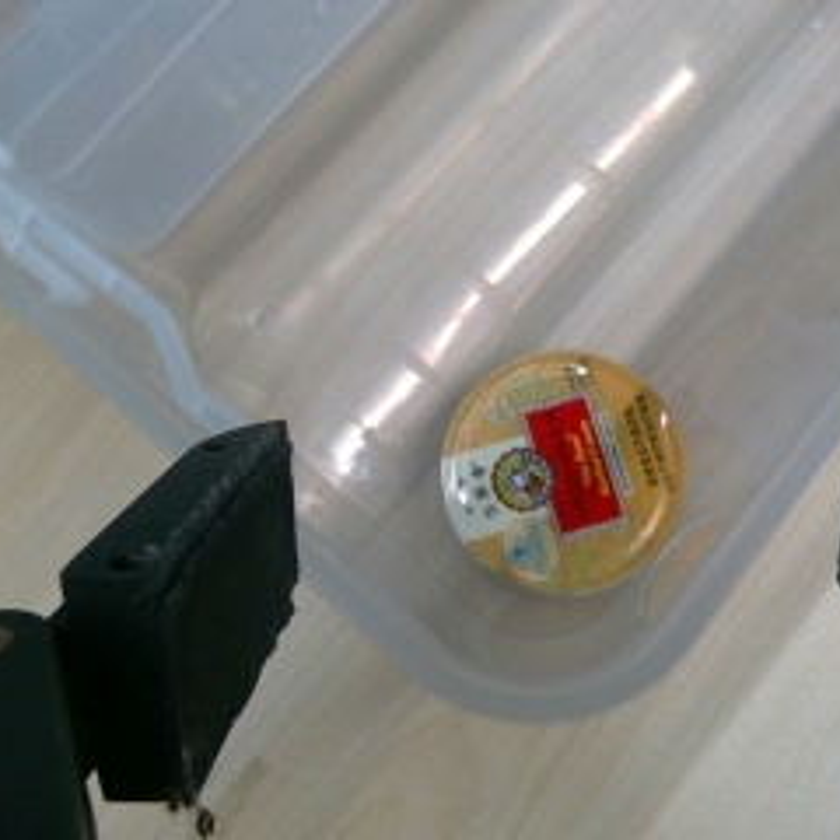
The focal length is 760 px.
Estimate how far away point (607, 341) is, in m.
0.250
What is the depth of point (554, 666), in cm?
22.9
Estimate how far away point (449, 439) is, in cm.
21.9
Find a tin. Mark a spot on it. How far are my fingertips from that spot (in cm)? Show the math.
Where the fingertips would meet: pixel (569, 470), depth: about 11.4 cm
Tin: pixel (561, 470), depth: about 21.5 cm
Ahead = object depth - fingertip depth = 21.5 - 11.4 = 10.1 cm
Right of the fingertips: about 0.7 cm
Down from the fingertips: about 0.7 cm
Straight-line distance = sqrt(ahead^2 + right^2 + down^2) = sqrt(10.1^2 + 0.7^2 + 0.7^2) = 10.1 cm
